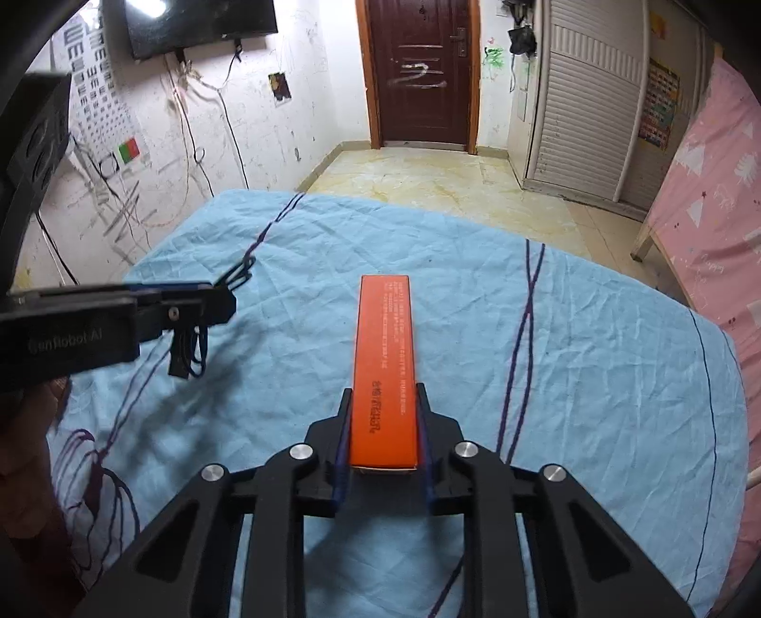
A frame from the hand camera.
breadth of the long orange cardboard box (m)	0.024
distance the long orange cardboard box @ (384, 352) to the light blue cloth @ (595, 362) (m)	0.120
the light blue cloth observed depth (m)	0.132
